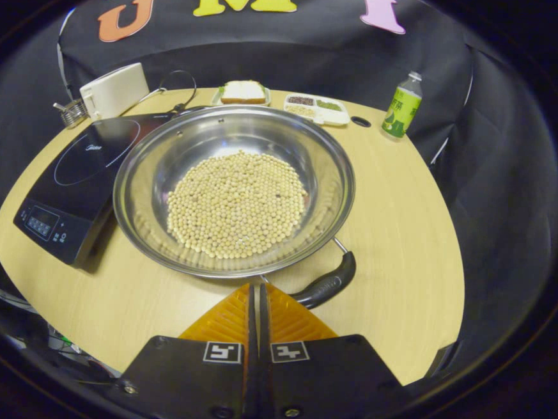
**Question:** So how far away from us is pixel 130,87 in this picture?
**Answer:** 40.1 centimeters

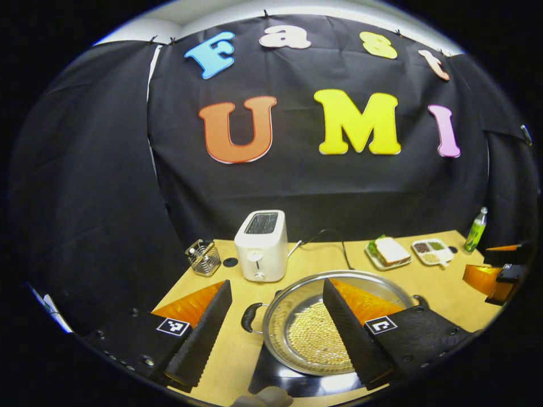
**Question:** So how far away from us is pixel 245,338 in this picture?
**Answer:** 29.1 centimeters

